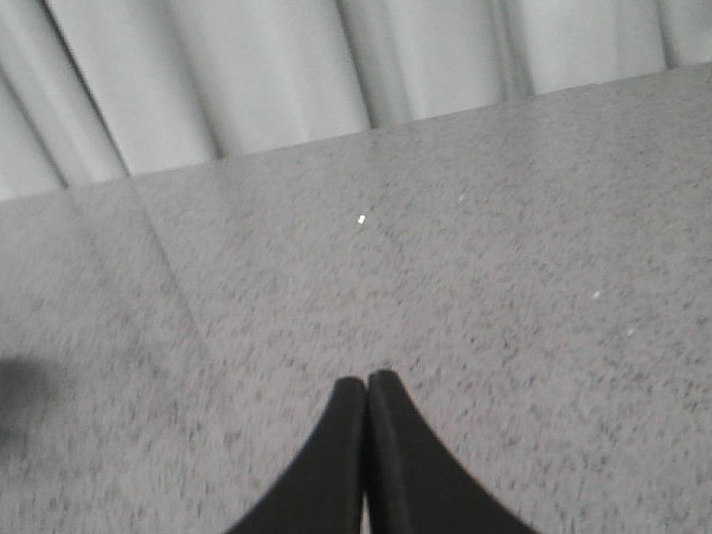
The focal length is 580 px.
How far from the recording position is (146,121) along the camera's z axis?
59.7 cm

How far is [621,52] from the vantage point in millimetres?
534

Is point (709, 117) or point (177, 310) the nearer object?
point (177, 310)

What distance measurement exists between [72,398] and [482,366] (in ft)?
0.693

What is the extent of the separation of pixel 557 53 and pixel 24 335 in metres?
0.493

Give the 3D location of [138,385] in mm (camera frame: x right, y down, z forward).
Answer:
(-113, 61, 306)

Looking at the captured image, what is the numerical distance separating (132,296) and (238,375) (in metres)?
0.139

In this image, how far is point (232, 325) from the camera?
1.101 ft

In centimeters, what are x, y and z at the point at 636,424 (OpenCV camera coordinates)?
(10.4, 5.8, 21.5)

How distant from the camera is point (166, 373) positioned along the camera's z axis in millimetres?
309

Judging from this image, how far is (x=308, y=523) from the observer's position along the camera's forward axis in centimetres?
6.7

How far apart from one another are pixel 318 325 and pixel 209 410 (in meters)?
0.072

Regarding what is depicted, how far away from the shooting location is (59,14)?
54.8cm

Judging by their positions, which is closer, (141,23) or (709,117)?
(709,117)

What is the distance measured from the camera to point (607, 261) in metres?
0.307

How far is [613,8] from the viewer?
1.686ft

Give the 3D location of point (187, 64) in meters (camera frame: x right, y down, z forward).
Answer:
(-0.166, -0.200, 0.577)

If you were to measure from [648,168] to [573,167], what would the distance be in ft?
0.159

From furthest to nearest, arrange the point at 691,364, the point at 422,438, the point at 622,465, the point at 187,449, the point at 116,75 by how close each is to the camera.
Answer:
the point at 116,75, the point at 187,449, the point at 691,364, the point at 622,465, the point at 422,438

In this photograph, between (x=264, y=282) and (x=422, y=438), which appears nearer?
(x=422, y=438)

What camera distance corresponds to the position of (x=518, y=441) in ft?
0.726

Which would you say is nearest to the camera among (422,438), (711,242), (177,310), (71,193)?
(422,438)

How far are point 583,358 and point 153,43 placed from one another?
19.35 inches
